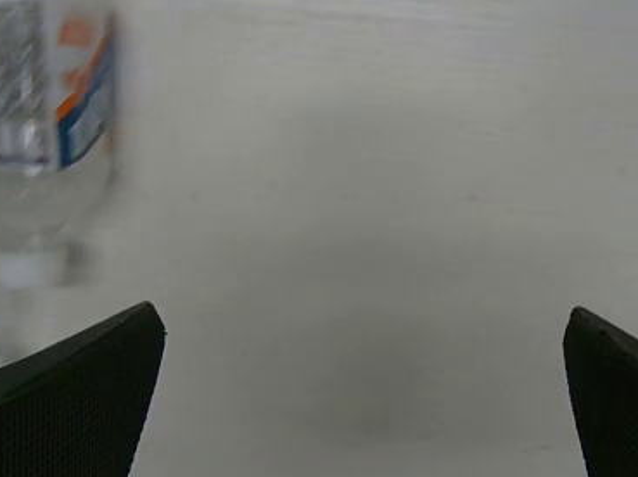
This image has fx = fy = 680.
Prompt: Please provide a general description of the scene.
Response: The photo shows a mostly bare, pale grey surface, with a clear labelled bottle partly visible at the upper left. Two dark gripper fingers appear at the lower left and lower right, with an empty space between them. The image is somewhat blurry.

Prompt: Measure the sideways offset of the labelled bottle seen at x=16, y=76 from the jaws. No need to be exact. Reply in plain English.
Response: Close to 145 mm to the left.

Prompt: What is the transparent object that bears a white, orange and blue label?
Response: A clear bottle

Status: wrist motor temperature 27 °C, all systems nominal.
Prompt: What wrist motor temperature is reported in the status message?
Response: The reported wrist motor temperature is 27 °C.

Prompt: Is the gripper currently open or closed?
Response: The gripper is open.

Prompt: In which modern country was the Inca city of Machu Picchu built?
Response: Machu Picchu was built in what is now Peru.

